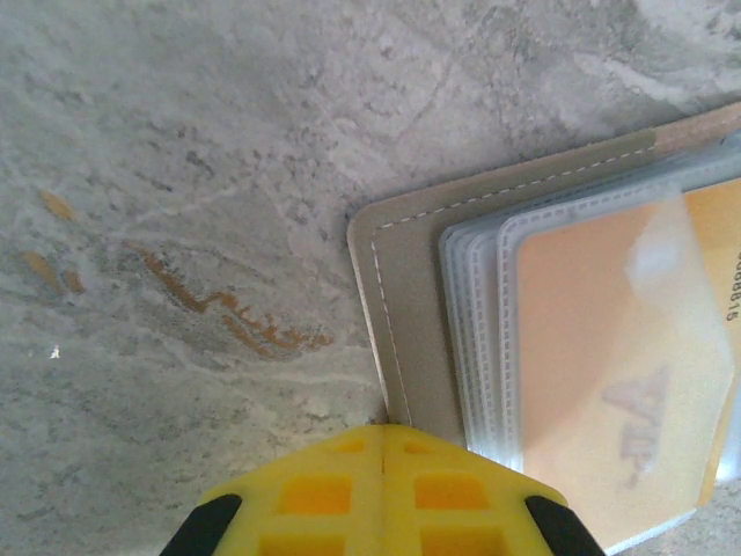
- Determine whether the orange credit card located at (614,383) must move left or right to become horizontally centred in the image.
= left
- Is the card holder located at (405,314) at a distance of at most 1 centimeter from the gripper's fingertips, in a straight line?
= No
